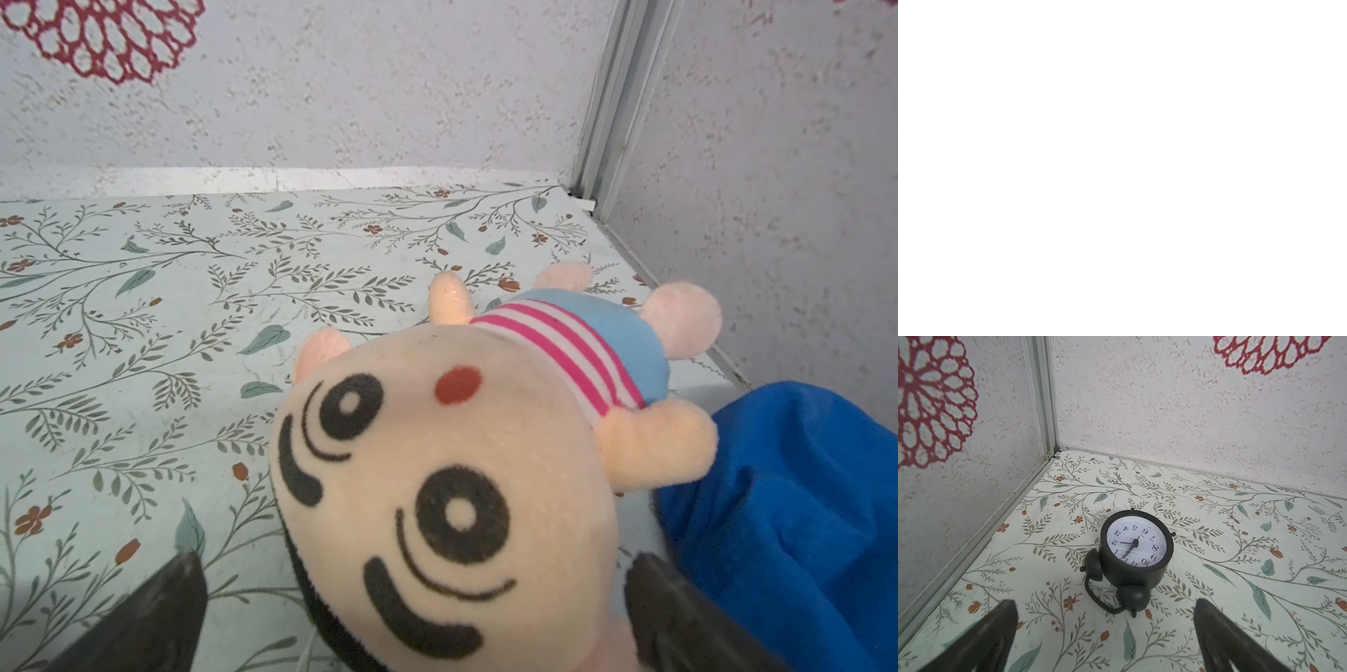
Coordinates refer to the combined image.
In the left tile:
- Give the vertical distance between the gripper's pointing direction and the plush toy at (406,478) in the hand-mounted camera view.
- 7 mm up in the tool frame.
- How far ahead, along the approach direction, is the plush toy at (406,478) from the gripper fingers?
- Approx. 22 mm.
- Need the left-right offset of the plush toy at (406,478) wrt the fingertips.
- Just about 4 mm to the left.
